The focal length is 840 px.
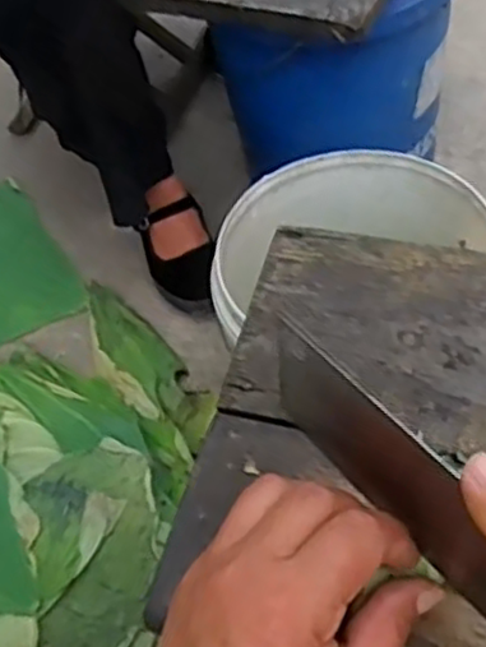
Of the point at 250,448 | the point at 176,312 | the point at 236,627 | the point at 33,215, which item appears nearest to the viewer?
the point at 236,627

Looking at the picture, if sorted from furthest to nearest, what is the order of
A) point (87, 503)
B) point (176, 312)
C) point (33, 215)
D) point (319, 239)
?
point (33, 215), point (176, 312), point (87, 503), point (319, 239)

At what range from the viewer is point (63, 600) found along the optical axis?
2.708ft

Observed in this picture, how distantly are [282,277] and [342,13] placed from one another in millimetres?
366

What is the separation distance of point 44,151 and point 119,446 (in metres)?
0.591

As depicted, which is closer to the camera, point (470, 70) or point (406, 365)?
point (406, 365)

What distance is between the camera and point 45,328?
1.121m

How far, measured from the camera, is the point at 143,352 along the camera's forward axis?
105.8 cm

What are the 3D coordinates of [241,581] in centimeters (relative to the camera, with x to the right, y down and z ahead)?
(0.0, 9.4, 32.0)

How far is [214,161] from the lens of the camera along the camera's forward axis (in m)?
1.316

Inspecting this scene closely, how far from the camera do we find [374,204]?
859 mm

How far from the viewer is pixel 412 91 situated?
0.972 metres

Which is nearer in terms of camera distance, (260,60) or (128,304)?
(260,60)

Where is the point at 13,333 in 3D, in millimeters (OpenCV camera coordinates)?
(-309, 12, 1148)

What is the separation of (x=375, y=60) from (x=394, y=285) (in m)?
0.473

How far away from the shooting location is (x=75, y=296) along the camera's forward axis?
45.68 inches

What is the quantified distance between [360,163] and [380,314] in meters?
0.419

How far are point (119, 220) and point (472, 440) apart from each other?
607 mm

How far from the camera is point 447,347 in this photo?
0.453m

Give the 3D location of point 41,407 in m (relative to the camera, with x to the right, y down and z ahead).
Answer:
(-0.234, 0.096, 0.997)

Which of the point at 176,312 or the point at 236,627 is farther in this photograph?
the point at 176,312

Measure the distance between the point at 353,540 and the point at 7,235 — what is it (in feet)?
3.277

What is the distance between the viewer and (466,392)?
1.428ft
